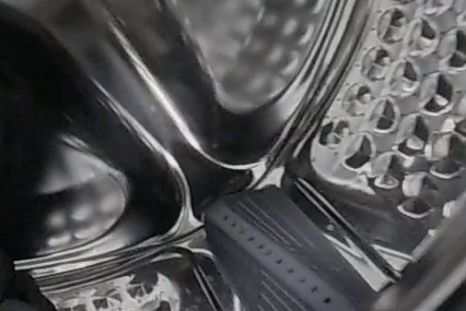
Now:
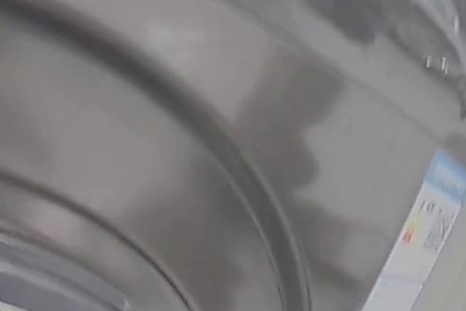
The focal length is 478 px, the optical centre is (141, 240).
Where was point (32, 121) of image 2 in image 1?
out of view
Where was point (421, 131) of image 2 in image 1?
out of view
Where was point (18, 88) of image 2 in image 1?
out of view
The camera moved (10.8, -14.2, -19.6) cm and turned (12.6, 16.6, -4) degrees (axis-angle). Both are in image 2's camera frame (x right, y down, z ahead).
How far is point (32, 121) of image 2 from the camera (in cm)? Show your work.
Same point in image 1: out of view, so can't triangulate
Estimated depth ≈ 13.6 cm
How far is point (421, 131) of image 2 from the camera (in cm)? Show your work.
Same point in image 1: out of view, so can't triangulate
Estimated depth ≈ 20.9 cm
